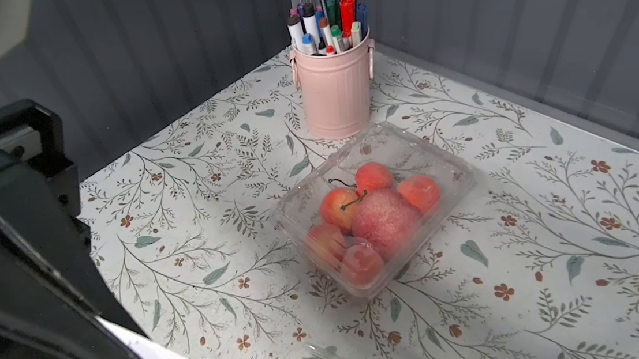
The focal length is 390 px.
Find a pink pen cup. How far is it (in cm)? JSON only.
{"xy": [333, 79], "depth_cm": 46.5}
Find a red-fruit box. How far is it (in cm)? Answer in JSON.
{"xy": [364, 211], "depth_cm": 37.6}
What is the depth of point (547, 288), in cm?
35.8
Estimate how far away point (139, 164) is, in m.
0.57
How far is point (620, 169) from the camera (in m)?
0.42
